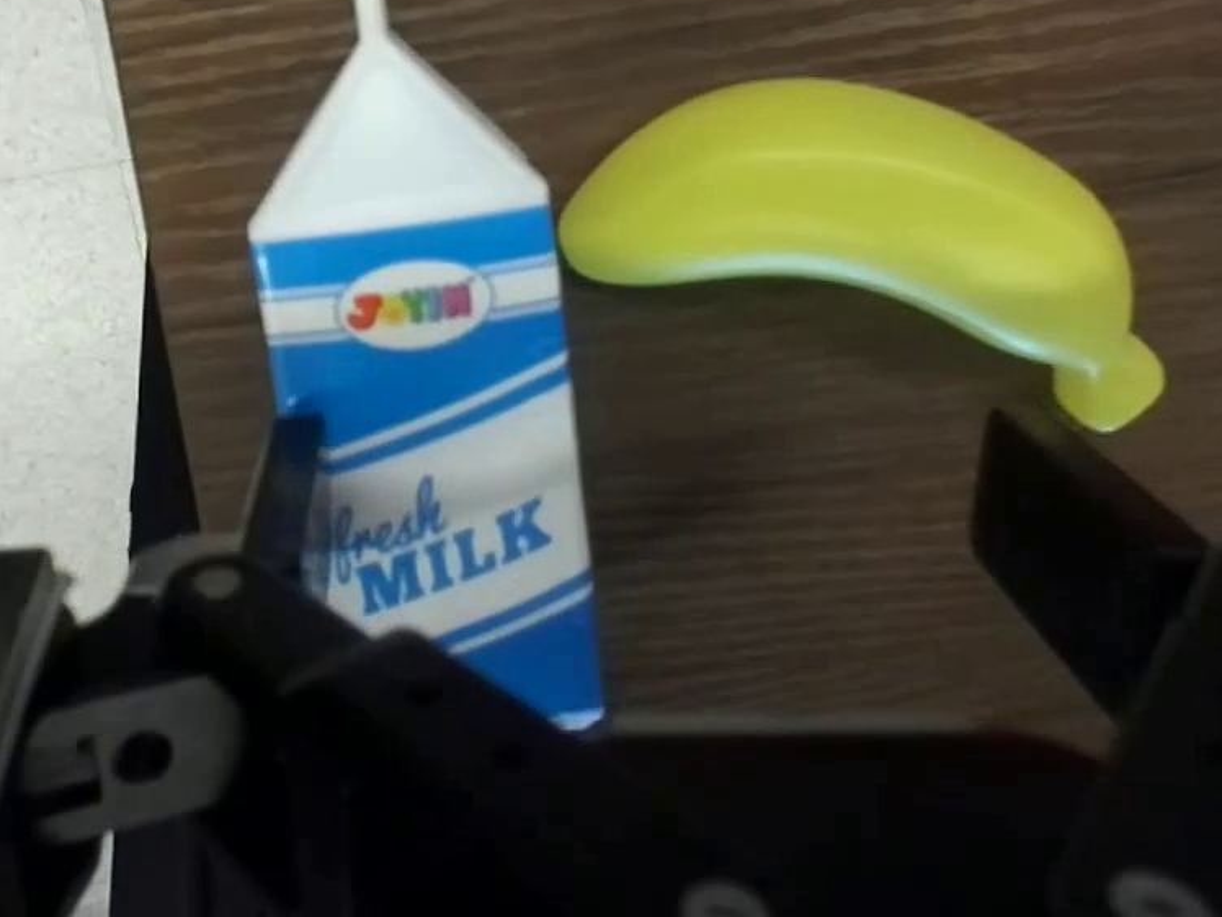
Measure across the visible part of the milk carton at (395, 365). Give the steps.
Real span ≈ 3.9 cm
Edge pixels: (271, 381), (566, 344)
Apparent span = sqrt((566 - 271)^2 + (381 - 344)^2) = 297 px
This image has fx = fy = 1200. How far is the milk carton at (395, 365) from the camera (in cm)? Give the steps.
Depth = focal length * real span / apparent span = 1200 * 3.9 / 297 = 15.8 cm
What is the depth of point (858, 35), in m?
0.19
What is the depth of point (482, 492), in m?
0.16
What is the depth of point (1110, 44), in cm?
19.6
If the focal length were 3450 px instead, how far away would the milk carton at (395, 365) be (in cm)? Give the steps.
Depth = focal length * real span / apparent span = 3450 * 3.9 / 297 = 45.3 cm
